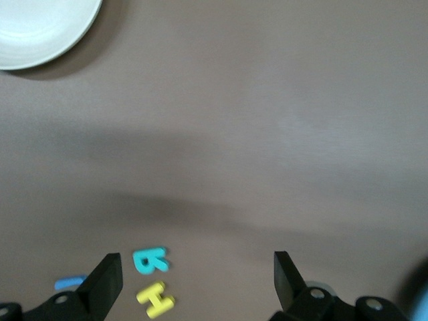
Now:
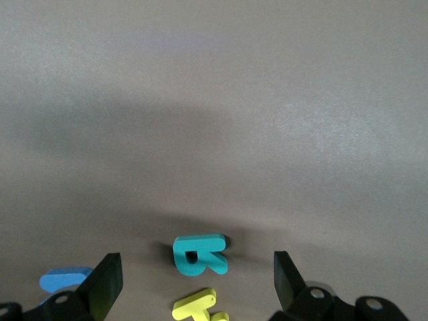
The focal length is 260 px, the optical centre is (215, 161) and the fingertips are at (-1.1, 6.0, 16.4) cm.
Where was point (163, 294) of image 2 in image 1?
[130, 287]
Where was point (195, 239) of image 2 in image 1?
[146, 250]
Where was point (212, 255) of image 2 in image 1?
[158, 259]
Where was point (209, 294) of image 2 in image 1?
[159, 284]
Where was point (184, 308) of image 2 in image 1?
[143, 294]
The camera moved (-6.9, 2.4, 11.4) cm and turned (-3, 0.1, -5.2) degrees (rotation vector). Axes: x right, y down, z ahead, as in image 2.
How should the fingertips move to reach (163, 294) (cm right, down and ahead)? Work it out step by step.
In image 1: (130, 287)
Lens distortion: small
With the camera's turn undone = (130, 287) rotated by (3, -0.1, 5.2) degrees = (121, 263)
Disparity in x = 121 − 163 = -42 px
Pixels from centre = 121 − 215 = -94 px
Depth = (focal length × move right − pixels from centre × move ahead) ÷ disparity = (260 × (-6.9) − (-94) × 11.4) ÷ (-42) = (-1794 − (-1071.6)) ÷ (-42) = -722.4 ÷ (-42) = 17.2 cm
Right of the camera = (x − centre x) × depth ÷ focal length = (163 − 215) × 17.2 ÷ 260 = -3.4 cm
Down from the camera = (y − centre y) × depth ÷ focal length = (294 − 161) × 17.2 ÷ 260 = 8.8 cm
Offset = (right, down, depth) − fingertips = (-3.4, 8.8, 17.2) − (-1.1, 6.0, 16.4) = (-2.3, 2.8, 0.8) cm
Between the fingers? no
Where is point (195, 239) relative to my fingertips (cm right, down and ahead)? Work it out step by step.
In image 1: (146, 250)
Lens distortion: small
With the camera's turn undone = (146, 250) rotated by (3, -0.1, 5.2) degrees = (140, 229)
Disparity in x = 140 − 195 = -55 px
Pixels from centre = 140 − 215 = -75 px
Depth = (focal length × move right − pixels from centre × move ahead) ÷ disparity = (260 × (-6.9) − (-75) × 11.4) ÷ (-55) = (-1794 − (-855)) ÷ (-55) = -939 ÷ (-55) = 17.1 cm
Right of the camera = (x − centre x) × depth ÷ focal length = (195 − 215) × 17.1 ÷ 260 = -1.3 cm
Down from the camera = (y − centre y) × depth ÷ focal length = (239 − 161) × 17.1 ÷ 260 = 5.1 cm
Offset = (right, down, depth) − fingertips = (-1.3, 5.1, 17.1) − (-1.1, 6.0, 16.4) = (-0.2, -0.9, 0.7) cm
Between the fingers? maybe
